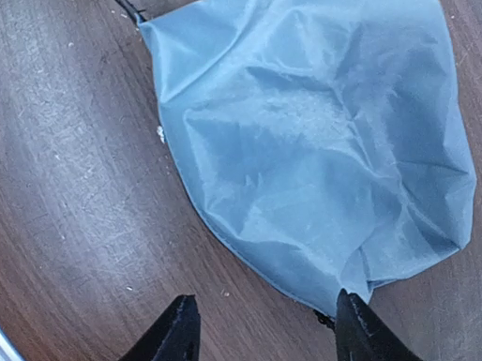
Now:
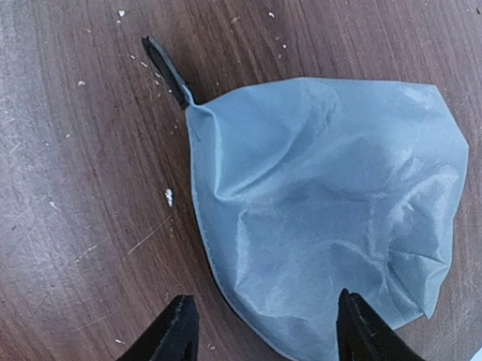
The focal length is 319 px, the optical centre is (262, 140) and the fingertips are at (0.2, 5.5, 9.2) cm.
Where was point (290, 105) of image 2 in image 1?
[238, 6]
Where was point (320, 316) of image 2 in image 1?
[314, 242]
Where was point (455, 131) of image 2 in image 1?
out of view
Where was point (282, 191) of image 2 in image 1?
[228, 85]
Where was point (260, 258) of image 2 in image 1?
[224, 170]
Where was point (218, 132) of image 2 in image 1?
[159, 41]
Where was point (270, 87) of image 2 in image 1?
out of view
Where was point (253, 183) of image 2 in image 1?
[197, 81]
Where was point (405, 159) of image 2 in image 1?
[358, 27]
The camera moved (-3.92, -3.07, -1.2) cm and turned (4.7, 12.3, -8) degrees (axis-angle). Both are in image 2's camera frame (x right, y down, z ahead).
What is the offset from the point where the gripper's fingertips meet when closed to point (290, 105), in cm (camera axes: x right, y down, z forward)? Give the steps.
Match in image 1: (238, 6)
Lens distortion: small
With the camera's turn undone = (238, 6) rotated by (-4.7, -12.3, 8) degrees = (187, 25)
Disparity in x = 187 − 290 = -103 px
Pixels from centre = 187 − 262 = -75 px
Depth = (focal length × move right − pixels from centre × move ahead) / disparity = (319 × (-3.92) − (-75) × (-1.2)) / (-103) = (-1250.48 − 90) / (-103) = -1340.48 / (-103) = 13.0 cm
Right of the camera = (x − centre x) × depth / focal length = (290 − 262) × 13.0 / 319 = 1.1 cm
Down from the camera = (y − centre y) × depth / focal length = (105 − 140) × 13.0 / 319 = -1.4 cm
From the fingertips = (right, down, depth) − fingertips = (1.1, -1.4, 13.0) − (0.2, 5.5, 9.2) = (0.9, -6.9, 3.8) cm
Between the fingers? no
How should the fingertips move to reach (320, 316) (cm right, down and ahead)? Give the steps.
Match in image 1: (314, 242)
Lens distortion: large, but it has little effect on this depth
With the camera's turn undone = (314, 242) rotated by (-4.7, -12.3, 8) degrees = (229, 272)
Disparity in x = 229 − 320 = -91 px
Pixels from centre = 229 − 262 = -33 px
Depth = (focal length × move right − pixels from centre × move ahead) / disparity = (319 × (-3.92) − (-33) × (-1.2)) / (-91) = (-1250.48 − 39.6) / (-91) = -1290.08 / (-91) = 14.2 cm
Right of the camera ≈ 2.9 cm
Down from the camera ≈ 8.9 cm
From the fingertips = (right, down, depth) − fingertips = (2.9, 8.9, 14.2) − (0.2, 5.5, 9.2) = (2.7, 3.4, 5.0) cm
Between the fingers? no
